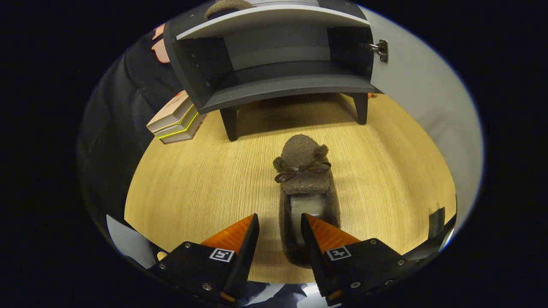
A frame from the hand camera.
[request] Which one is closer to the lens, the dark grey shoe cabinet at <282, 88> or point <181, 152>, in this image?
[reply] The dark grey shoe cabinet at <282, 88> is closest.
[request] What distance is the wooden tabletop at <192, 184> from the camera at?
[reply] Depth: 25.3 centimetres.
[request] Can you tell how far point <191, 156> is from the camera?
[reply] Its depth is about 31.0 centimetres.
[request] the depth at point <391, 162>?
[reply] 21.8 centimetres.
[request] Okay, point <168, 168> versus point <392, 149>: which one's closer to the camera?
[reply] Going with point <392, 149>.
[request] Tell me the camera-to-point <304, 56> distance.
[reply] Somewhere near 35.1 centimetres.
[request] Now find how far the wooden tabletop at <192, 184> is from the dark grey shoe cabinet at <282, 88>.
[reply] approx 27.5 centimetres
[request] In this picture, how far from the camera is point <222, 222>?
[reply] Roughly 19.5 centimetres.
